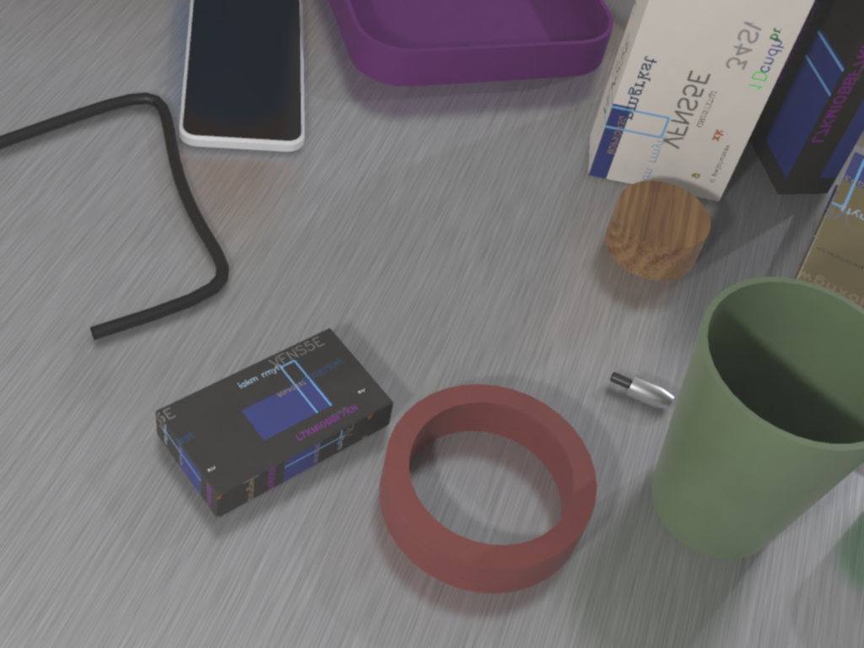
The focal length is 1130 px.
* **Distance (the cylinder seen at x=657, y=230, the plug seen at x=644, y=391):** 10.3 cm
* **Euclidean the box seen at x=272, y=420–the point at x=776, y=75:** 33.5 cm
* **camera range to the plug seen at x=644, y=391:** 57.5 cm
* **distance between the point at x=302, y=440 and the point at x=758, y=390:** 21.6 cm
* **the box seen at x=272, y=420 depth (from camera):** 51.7 cm
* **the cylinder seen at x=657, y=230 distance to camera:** 62.9 cm
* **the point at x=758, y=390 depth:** 53.6 cm
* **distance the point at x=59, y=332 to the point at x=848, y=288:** 41.7 cm
